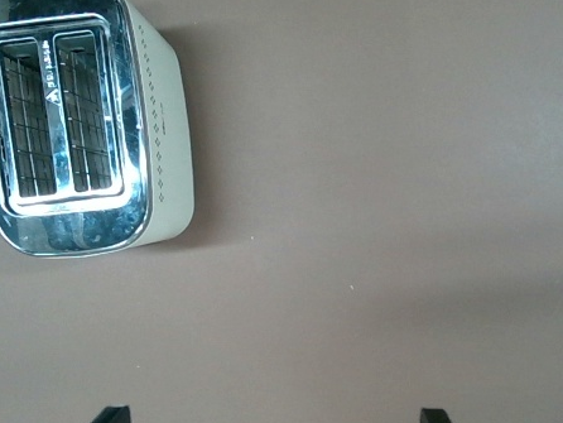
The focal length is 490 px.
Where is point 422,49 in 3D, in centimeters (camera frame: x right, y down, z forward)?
(17.0, -19.4, 59.7)

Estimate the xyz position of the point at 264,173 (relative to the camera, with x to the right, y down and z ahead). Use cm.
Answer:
(-2.0, -4.6, 61.4)

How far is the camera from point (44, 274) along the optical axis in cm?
63.8

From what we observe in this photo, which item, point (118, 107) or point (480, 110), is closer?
point (118, 107)

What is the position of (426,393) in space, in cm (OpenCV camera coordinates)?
(18.5, 23.2, 60.0)

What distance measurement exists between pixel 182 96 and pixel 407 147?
27.6 centimetres

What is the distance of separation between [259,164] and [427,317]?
0.284 meters

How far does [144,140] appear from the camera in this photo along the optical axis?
0.458 meters

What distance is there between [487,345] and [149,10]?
23.21 inches

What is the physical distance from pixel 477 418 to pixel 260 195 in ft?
1.307

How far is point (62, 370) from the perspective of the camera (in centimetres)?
63.7

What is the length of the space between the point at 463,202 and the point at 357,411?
0.296 meters

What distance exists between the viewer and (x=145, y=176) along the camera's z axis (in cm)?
45.7

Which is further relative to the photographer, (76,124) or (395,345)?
(395,345)

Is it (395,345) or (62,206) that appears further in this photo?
(395,345)

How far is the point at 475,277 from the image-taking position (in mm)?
594

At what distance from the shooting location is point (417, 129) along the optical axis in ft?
1.963

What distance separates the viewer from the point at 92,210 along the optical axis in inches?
18.09

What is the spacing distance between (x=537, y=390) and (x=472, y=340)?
107 millimetres

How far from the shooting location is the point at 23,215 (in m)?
0.465

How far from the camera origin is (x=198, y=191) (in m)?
0.620
